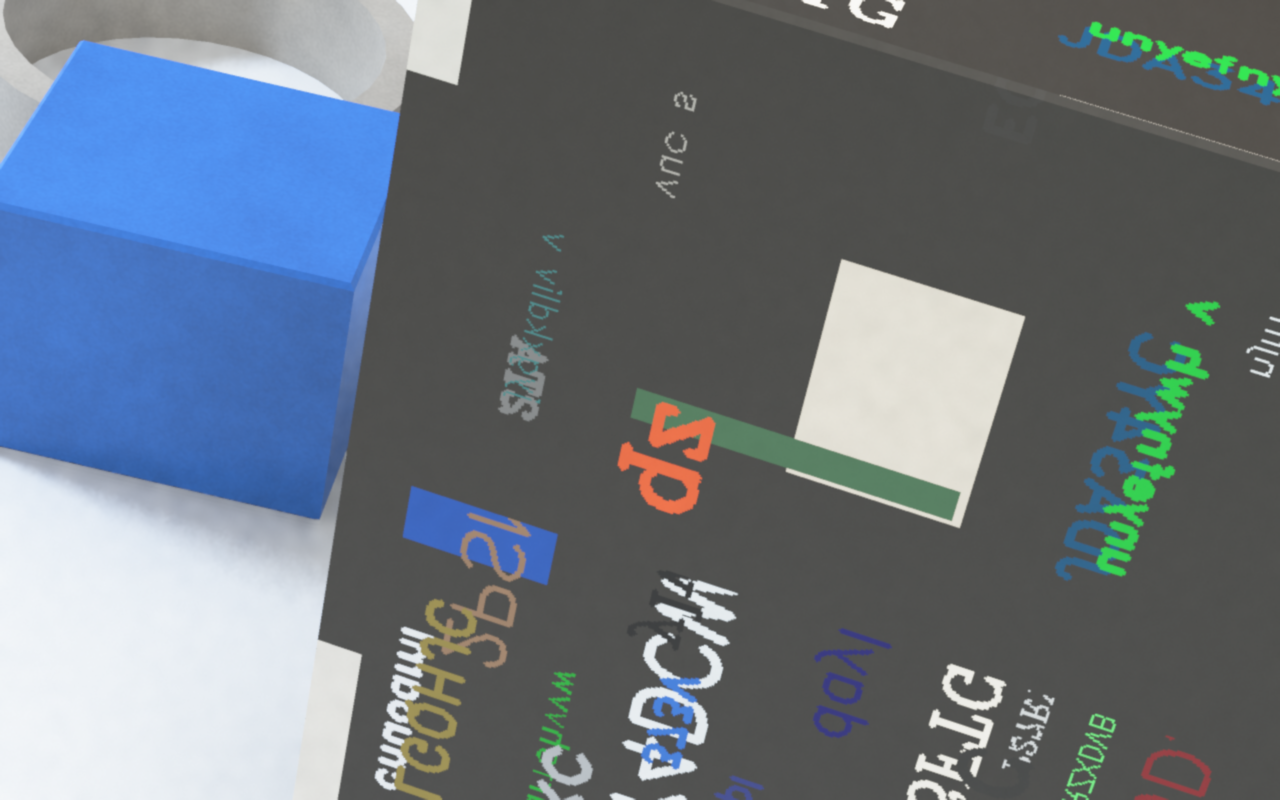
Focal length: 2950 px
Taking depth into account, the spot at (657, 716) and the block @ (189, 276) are 14.1 centimetres apart.
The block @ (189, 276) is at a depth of 48.0 centimetres.
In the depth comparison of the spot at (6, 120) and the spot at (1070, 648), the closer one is the spot at (1070, 648).
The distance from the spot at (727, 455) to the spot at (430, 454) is 3.9 centimetres.
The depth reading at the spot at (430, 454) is 36.7 centimetres.
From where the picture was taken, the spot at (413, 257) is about 35.3 centimetres away.
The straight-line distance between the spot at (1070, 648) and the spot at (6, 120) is 28.2 centimetres.
